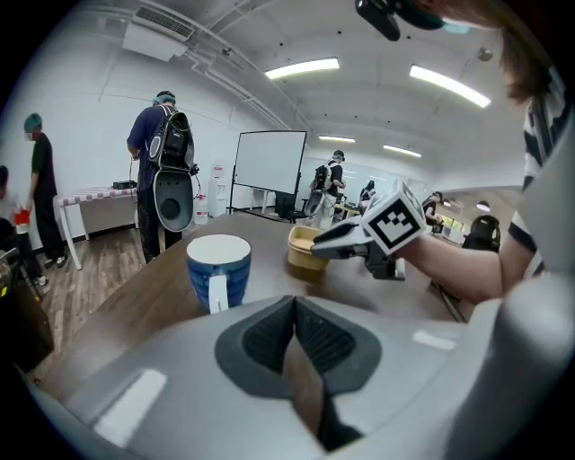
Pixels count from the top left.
Question: What's the camera's distance to the container located at <303, 249> (cm)?
Answer: 30

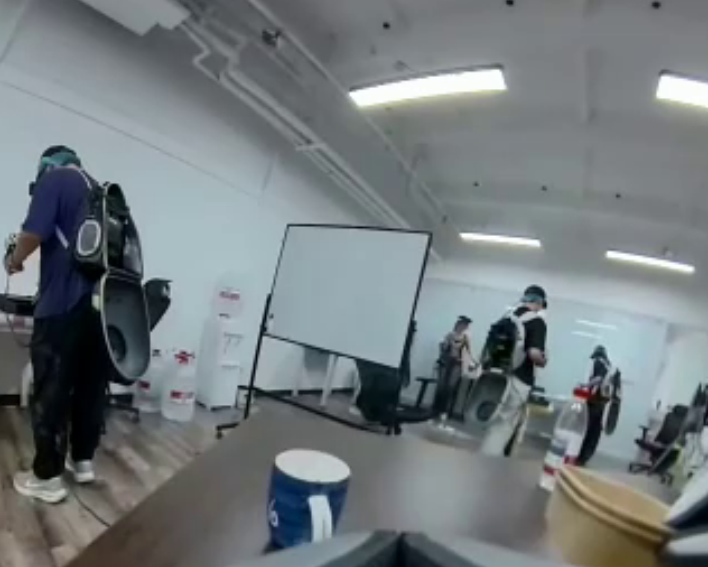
Question: What's the camera's distance to the container located at <617, 516> (cm)?
Answer: 14

